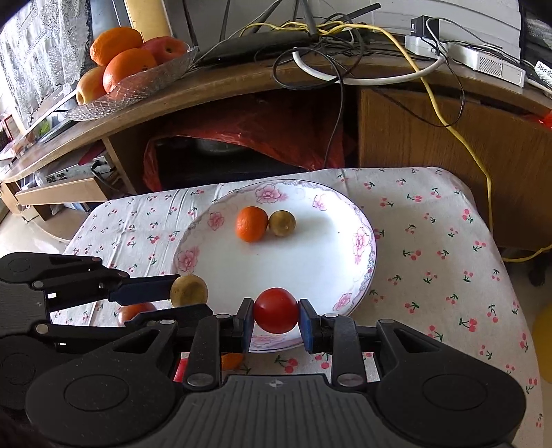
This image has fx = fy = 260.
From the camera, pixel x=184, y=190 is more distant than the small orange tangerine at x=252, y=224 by 3.9 inches.
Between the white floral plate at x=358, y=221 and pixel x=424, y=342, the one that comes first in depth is pixel x=424, y=342.
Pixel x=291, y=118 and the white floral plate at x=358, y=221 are 9.9 inches apart.
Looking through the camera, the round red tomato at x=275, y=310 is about 5.4 inches away.
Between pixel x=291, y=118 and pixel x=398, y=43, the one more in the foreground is pixel x=398, y=43.
